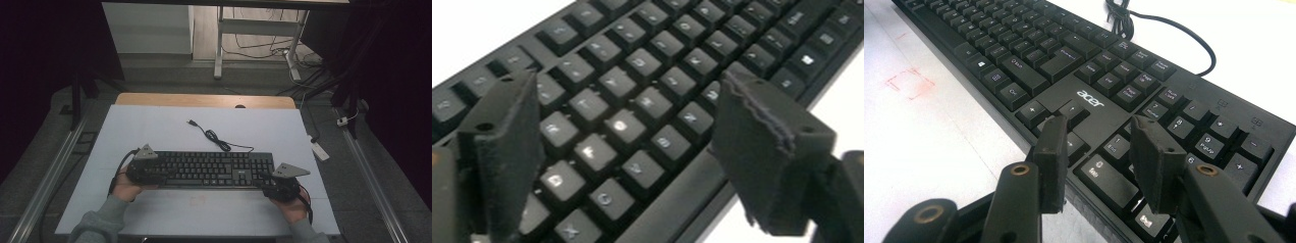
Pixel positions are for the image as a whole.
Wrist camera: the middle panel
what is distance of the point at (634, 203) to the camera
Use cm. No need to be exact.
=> Approximately 15 cm.
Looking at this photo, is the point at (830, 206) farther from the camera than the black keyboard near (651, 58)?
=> Nope.
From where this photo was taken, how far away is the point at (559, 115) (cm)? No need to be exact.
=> Approximately 16 cm.
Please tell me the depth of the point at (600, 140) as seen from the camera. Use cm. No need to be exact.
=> Approximately 16 cm.
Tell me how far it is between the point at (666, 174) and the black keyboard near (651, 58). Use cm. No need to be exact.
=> Approximately 6 cm.
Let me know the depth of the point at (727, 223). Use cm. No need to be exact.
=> Approximately 17 cm.
